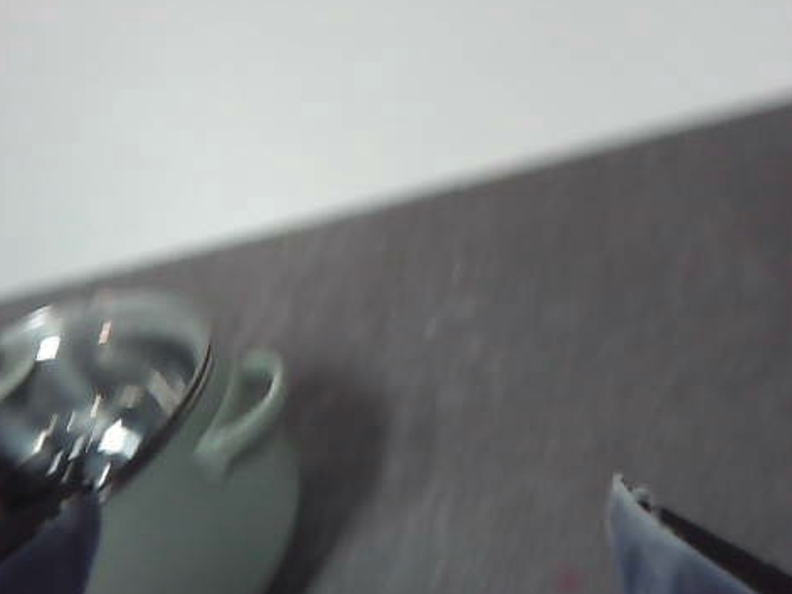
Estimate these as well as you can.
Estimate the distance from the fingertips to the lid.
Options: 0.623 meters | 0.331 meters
0.331 meters
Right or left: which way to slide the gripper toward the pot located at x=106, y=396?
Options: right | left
left
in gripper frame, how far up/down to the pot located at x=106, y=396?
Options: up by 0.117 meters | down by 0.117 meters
down by 0.117 meters
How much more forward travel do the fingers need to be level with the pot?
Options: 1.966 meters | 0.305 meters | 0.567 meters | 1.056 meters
0.305 meters
